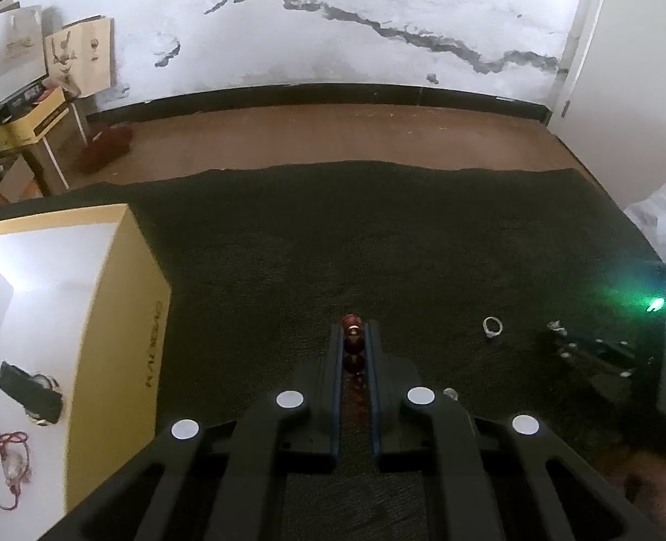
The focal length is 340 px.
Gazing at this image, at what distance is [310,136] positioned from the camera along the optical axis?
1257 mm

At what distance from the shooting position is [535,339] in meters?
0.27

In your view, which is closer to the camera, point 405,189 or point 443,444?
point 443,444

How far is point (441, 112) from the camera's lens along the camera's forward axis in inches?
57.84

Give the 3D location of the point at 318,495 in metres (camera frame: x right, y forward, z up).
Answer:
(-0.012, 0.197, -0.158)

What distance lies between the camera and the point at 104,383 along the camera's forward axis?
0.15 meters

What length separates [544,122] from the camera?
153.8cm

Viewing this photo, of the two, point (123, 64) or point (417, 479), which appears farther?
point (123, 64)

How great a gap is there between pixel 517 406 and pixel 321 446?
23.8 centimetres

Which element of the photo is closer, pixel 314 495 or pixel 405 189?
pixel 314 495

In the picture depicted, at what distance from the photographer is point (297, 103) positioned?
4.642 feet

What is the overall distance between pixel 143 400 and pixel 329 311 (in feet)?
0.56

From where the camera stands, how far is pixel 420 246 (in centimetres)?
33.6

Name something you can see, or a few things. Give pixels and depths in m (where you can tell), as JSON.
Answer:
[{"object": "open yellow box", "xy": [129, 332], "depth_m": 0.198}, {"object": "dark green carpet", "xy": [402, 234], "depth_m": 0.345}, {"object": "silver ring", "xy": [493, 327]}]

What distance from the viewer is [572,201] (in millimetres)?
407

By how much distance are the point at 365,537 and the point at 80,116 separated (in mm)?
1616

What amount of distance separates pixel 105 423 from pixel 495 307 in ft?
1.08

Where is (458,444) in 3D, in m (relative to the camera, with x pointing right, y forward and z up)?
(0.027, 0.064, -0.039)
